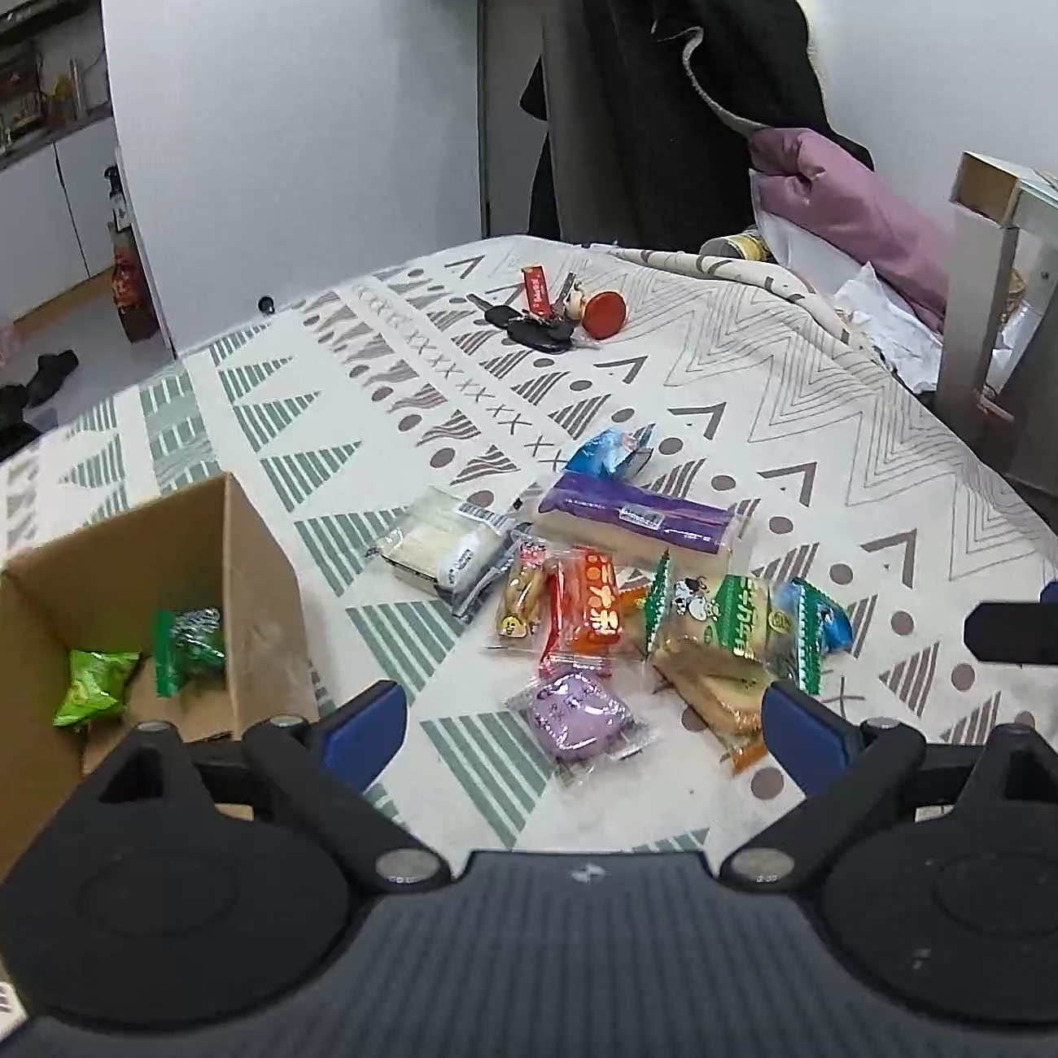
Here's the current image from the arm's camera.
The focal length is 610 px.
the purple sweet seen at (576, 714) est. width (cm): 3.8
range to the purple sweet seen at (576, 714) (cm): 25.5
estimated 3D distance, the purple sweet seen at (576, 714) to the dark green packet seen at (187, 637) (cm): 19.5
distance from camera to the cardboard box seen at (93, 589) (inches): 9.4
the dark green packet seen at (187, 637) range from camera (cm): 25.1
